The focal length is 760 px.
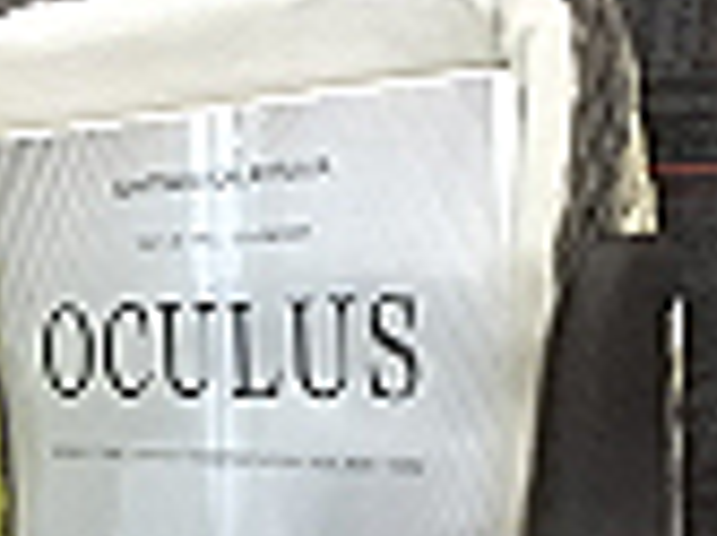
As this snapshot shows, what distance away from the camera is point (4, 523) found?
0.800 feet

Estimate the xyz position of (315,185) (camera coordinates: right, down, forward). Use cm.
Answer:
(-1.0, -2.1, 19.5)

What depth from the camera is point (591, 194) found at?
0.456 ft

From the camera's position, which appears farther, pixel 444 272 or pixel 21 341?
pixel 21 341

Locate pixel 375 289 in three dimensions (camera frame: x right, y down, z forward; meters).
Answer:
(0.005, 0.005, 0.186)

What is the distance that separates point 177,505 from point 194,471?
0.039 feet

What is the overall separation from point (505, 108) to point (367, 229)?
4.4 cm

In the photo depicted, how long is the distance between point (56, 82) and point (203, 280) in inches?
3.23

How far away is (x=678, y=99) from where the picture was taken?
12.68 inches

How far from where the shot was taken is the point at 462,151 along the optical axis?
0.18 m

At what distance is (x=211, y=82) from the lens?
0.22 metres

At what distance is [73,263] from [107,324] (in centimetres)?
2.2

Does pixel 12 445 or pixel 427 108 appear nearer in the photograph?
pixel 427 108

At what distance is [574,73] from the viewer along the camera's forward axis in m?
0.15

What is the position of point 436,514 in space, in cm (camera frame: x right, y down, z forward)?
(1.9, 5.9, 17.8)

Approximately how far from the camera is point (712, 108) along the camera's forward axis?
0.31 meters

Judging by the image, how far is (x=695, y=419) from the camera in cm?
26.8

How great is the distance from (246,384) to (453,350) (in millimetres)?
59

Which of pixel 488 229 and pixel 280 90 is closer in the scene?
pixel 488 229

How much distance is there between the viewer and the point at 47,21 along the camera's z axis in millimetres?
221

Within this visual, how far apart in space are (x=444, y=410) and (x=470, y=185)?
0.176 ft
